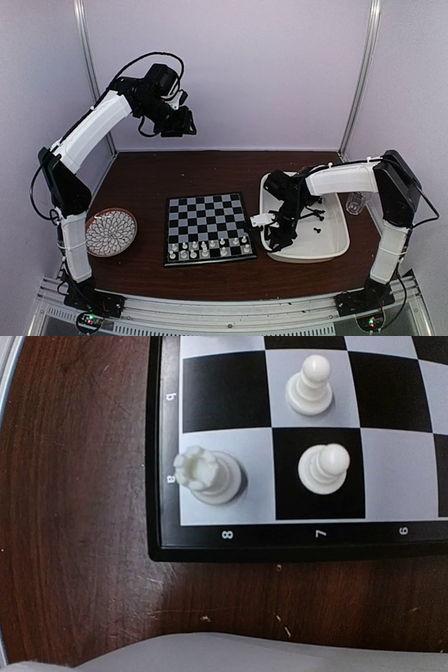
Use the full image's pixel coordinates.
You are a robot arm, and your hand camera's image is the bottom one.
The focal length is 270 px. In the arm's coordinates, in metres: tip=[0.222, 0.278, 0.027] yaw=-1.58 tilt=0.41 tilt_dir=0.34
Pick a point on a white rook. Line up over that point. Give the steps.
White rook: at (206, 476)
Going straight down, the gripper lands at: (232, 647)
Offset right in the picture ≈ 0.000 m
Offset up in the picture ≈ 0.067 m
Picture right, in the arm's axes = (cos(yaw), sin(yaw)) = (cos(-1.58), sin(-1.58)) = (-0.009, -1.000)
Picture up, in the arm's axes = (-sin(yaw), cos(yaw)) = (1.000, -0.009)
Move = offset right · picture right + offset up · picture up = 0.000 · (-0.009, -1.000) + 0.067 · (1.000, -0.009) = (0.067, -0.001) m
New position = tip + move = (0.222, 0.278) + (0.067, -0.001) = (0.289, 0.277) m
Distance to move = √(0.067² + (-0.001)²) = 0.067 m
Lined up already (within 0.02 m)? 0.067 ≥ 0.02, so no
